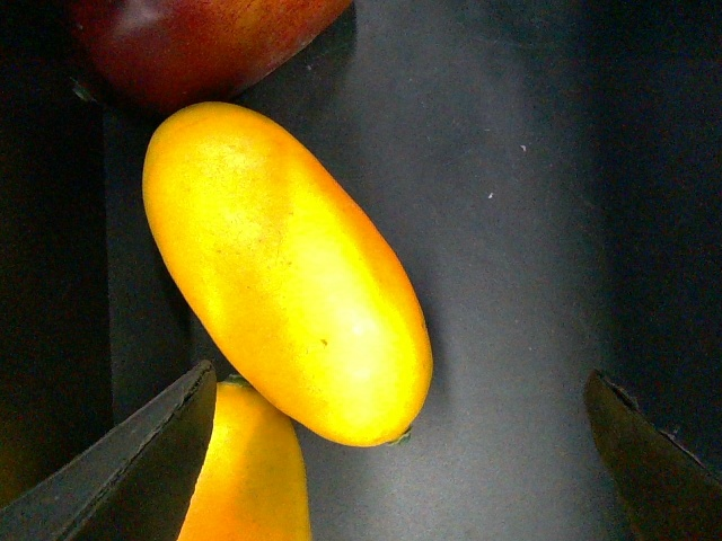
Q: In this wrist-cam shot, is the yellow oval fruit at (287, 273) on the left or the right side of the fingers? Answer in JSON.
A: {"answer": "left"}
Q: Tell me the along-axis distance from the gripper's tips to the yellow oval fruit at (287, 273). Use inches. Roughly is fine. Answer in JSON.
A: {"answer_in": 1}
